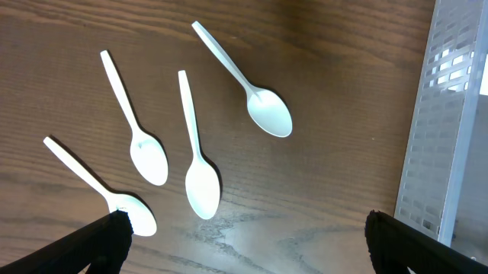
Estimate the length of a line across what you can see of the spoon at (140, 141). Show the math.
Actual size ≈ 14.5 cm
Edge pixels: (106, 73), (162, 184)
Size in the image = sqrt((162 - 106)^2 + (184 - 73)^2) = 124 px
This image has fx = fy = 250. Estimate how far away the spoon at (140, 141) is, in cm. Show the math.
Distance from the camera = focal length * actual size / size in the image = 250 * 14.5 / 124 = 29.2 cm
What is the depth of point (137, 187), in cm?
28.4
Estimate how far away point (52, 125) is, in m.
0.289
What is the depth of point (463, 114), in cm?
19.2
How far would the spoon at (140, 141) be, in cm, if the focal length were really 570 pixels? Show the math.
Distance from the camera = focal length * actual size / size in the image = 570 * 14.5 / 124 = 66.7 cm
